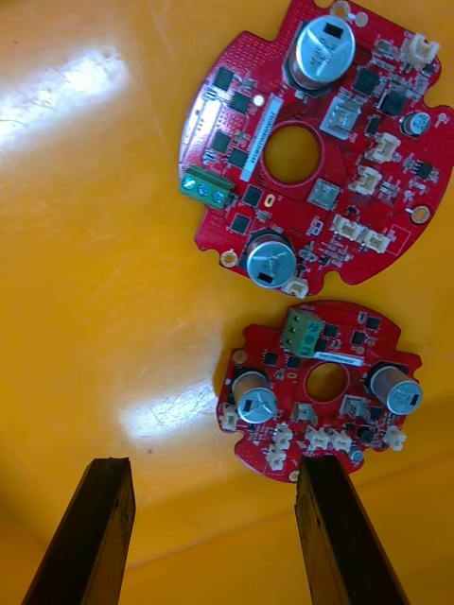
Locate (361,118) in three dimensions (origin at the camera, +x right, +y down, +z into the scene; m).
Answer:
(0.047, -0.057, 0.120)

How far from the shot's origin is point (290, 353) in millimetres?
159

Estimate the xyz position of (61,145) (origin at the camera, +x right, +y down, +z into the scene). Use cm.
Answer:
(-5.3, -5.0, 12.5)

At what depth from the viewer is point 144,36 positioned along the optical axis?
0.376 ft

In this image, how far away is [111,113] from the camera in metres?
0.12

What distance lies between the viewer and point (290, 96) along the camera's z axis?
0.391 ft

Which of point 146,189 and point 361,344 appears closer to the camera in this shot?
point 146,189

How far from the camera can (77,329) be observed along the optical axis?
15.3 cm

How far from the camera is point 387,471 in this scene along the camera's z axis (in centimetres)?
20.4

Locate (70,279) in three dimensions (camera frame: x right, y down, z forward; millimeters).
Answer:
(-57, -5, 144)

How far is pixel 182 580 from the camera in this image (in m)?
0.20

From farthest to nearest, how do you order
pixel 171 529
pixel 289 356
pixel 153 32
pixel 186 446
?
pixel 171 529
pixel 186 446
pixel 289 356
pixel 153 32

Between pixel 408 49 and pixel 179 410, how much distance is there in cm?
16.1

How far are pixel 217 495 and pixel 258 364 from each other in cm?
9.1

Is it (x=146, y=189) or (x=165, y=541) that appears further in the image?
(x=165, y=541)

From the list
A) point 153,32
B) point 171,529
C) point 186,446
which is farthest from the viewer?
point 171,529

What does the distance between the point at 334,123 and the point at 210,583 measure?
23.1 cm

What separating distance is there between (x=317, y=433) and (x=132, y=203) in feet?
0.42

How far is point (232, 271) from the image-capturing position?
14.8 cm

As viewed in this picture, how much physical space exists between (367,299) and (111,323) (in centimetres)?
10.9

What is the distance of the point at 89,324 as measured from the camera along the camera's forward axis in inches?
5.99

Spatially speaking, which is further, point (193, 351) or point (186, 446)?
point (186, 446)

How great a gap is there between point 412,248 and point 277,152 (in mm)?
70
